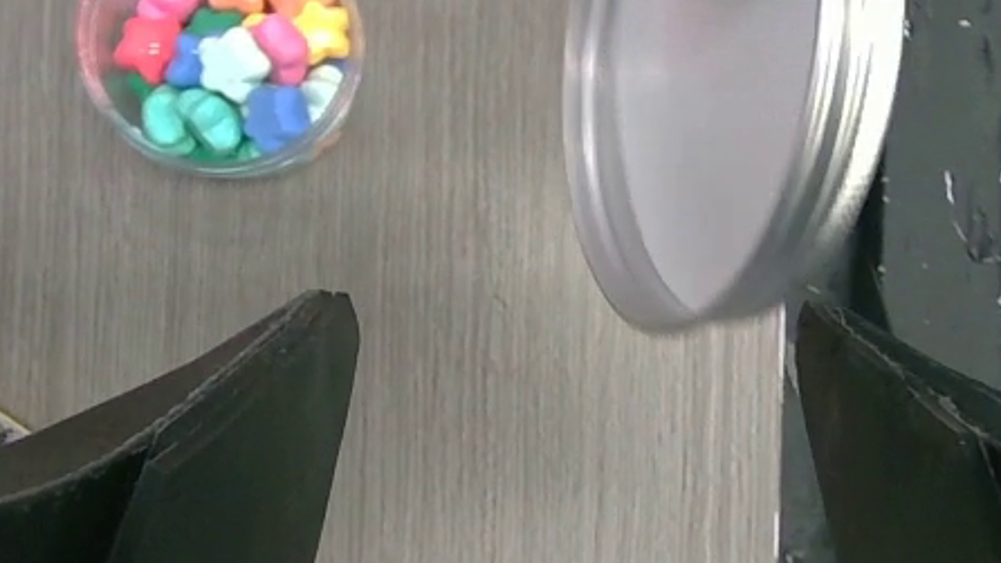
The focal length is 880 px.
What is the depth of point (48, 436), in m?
0.085
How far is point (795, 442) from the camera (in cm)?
37.1
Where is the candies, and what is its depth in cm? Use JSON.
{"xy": [234, 63], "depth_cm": 27.7}
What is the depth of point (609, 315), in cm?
34.4
